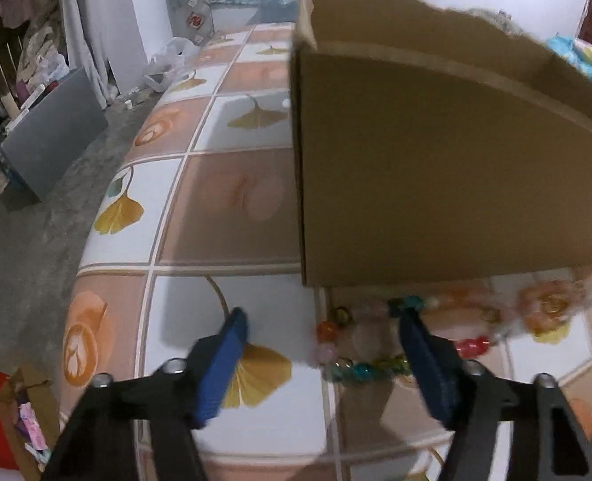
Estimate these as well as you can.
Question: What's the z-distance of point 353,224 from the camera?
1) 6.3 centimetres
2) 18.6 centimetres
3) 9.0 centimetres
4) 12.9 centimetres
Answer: 3

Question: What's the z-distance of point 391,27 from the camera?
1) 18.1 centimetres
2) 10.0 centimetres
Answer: 1

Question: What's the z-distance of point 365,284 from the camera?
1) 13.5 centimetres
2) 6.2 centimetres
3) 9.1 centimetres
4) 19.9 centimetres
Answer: 1

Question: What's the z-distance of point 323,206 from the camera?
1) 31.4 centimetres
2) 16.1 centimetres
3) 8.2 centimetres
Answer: 3

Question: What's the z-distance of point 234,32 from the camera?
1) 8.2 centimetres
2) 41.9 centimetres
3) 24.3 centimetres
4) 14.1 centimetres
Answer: 2

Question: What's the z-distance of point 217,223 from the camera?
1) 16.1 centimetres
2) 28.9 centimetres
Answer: 1

